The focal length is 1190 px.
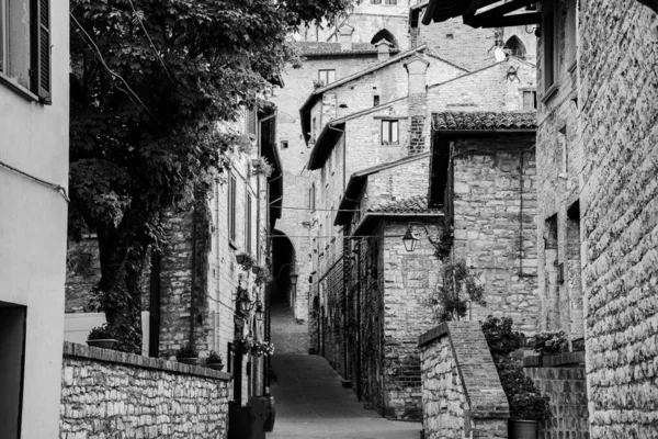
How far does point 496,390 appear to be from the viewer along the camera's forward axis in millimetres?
13719

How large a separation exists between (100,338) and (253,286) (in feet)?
58.6

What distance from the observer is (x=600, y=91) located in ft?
30.5

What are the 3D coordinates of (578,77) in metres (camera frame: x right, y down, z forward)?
(2.17, -1.23, 10.34)

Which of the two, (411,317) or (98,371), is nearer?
(98,371)

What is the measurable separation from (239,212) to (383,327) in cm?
472

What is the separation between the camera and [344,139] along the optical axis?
129 ft

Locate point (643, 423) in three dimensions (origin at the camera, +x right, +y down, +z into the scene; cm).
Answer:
(207, 134, 786)

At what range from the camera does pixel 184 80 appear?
13977mm

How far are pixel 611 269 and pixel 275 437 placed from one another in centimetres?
1391

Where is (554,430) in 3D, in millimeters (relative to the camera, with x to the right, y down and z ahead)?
(2463, 2307, 13008)

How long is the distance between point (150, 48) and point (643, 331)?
24.8 ft

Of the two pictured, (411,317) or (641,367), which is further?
(411,317)

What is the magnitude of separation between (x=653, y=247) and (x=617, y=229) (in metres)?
1.15

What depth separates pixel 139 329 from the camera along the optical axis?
15.7 m

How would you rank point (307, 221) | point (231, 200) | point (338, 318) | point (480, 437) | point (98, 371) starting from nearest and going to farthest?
point (98, 371), point (480, 437), point (231, 200), point (338, 318), point (307, 221)

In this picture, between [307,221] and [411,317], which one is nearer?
[411,317]

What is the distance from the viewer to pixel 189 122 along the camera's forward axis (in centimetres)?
1441

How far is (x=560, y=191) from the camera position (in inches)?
612

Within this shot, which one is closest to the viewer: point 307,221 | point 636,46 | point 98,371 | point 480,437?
point 636,46

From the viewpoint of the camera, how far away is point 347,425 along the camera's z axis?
25.7m

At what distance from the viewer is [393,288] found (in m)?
28.3

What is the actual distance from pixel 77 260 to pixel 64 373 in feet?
32.8
